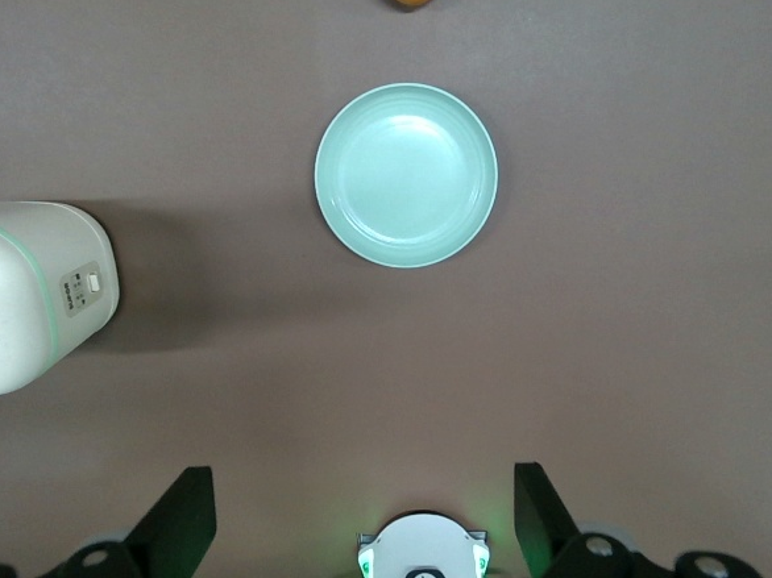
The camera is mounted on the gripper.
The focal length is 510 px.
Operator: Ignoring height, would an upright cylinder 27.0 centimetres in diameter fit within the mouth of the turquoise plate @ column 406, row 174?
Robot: No
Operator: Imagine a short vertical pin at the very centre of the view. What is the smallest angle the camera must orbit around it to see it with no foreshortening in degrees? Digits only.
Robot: 71
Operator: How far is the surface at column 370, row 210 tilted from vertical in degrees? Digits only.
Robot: 89
